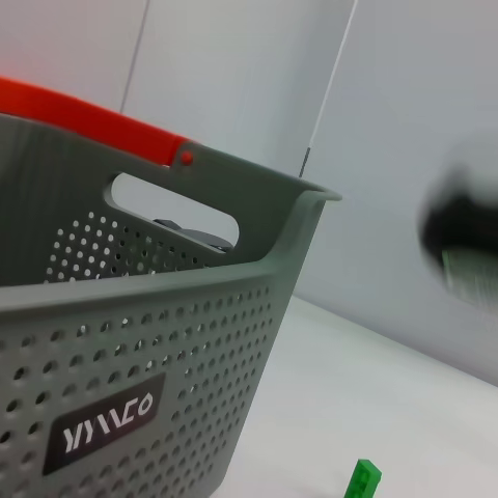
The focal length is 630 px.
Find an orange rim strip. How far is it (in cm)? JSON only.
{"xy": [58, 109], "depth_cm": 44.8}
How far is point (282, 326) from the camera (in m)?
0.739
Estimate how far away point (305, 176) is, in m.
0.869
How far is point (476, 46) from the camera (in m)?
0.770
